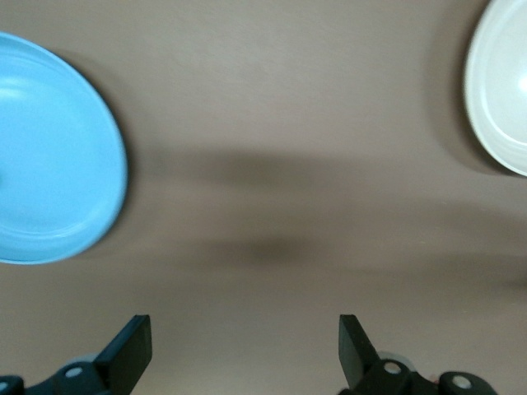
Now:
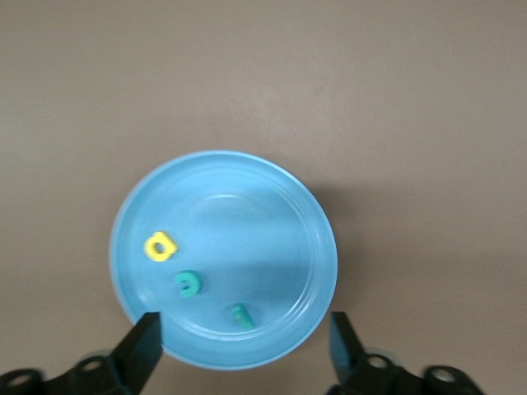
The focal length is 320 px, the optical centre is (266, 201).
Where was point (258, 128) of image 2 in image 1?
[59, 24]
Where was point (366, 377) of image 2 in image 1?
on the gripper
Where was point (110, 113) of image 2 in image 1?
out of view
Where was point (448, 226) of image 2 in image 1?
[245, 156]
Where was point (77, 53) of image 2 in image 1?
out of view
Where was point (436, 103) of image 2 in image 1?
[242, 30]
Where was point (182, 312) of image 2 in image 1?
out of view
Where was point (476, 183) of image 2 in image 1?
[274, 118]
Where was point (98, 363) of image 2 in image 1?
on the gripper
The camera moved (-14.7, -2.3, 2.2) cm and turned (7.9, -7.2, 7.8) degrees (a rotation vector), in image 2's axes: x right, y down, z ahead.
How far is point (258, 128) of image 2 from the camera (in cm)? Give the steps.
In image 1: (59, 24)
Lens distortion: small
Corrected for the turn = (59, 24) rotated by (-7.9, 7.2, -7.8) degrees = (105, 110)
Disparity in x = 105 − 258 = -153 px
Pixels from centre = 105 − 266 = -161 px
Depth = (focal length × move right − pixels from centre × move ahead) / disparity = (320 × (-14.7) − (-161) × 2.2) / (-153) = (-4704 − (-354.2)) / (-153) = -4349.8 / (-153) = 28.4 cm
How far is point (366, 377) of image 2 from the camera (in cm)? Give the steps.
In image 1: it moves with the camera, so can't triangulate
Depth by eye ≈ 10.0 cm
